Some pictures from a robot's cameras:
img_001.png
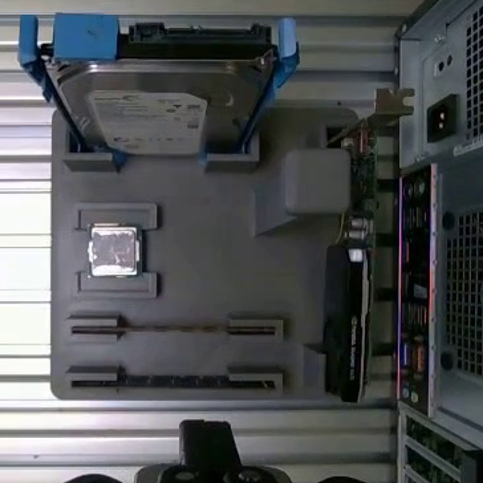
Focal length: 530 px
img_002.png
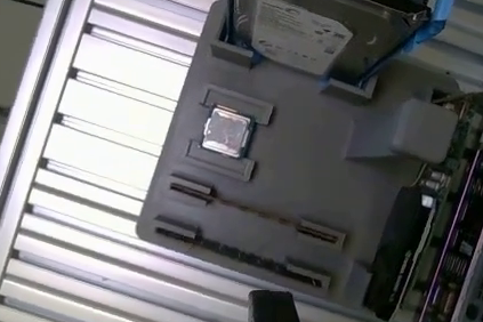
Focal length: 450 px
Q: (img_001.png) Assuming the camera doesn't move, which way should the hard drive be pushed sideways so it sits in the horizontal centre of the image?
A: Right
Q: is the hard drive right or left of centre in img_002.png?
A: Right
